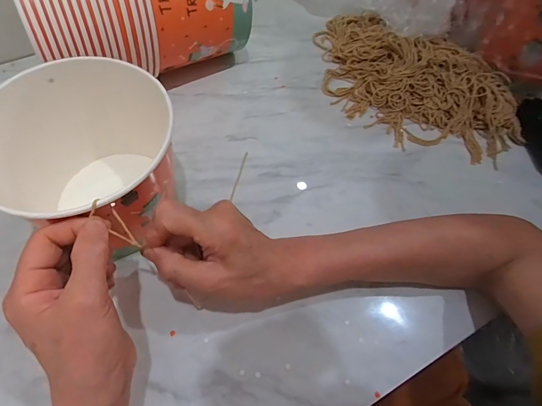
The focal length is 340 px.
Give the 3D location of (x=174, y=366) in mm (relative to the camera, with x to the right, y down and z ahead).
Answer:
(-90, 149, 316)

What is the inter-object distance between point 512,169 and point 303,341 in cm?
34.6

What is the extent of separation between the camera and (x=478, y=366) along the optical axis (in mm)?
774

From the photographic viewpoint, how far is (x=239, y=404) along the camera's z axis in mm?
307

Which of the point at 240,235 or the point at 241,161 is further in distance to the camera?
the point at 241,161

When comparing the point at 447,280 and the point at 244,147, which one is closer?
the point at 447,280

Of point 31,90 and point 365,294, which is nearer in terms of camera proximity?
point 31,90

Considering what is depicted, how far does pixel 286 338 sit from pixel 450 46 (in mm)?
451

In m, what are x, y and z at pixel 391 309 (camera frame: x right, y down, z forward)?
(0.119, 0.106, 0.357)

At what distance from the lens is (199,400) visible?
0.306 m

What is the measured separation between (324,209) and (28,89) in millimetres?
319

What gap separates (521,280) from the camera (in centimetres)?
30.2

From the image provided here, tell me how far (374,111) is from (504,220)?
20.9 centimetres

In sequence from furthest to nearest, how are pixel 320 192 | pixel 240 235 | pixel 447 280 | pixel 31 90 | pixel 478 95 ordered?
1. pixel 478 95
2. pixel 320 192
3. pixel 447 280
4. pixel 31 90
5. pixel 240 235

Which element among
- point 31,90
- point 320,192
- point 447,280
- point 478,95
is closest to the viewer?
point 31,90

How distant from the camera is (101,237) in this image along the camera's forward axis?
0.770 feet

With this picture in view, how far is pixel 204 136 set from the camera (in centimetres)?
44.1

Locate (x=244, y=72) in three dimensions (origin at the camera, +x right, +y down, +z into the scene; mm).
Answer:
(-39, -191, 493)

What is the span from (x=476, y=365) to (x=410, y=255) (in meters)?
0.642

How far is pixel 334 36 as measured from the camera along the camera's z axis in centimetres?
54.8

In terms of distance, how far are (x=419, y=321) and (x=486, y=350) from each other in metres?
0.527

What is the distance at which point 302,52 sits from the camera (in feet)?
1.754

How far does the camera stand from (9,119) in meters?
0.287
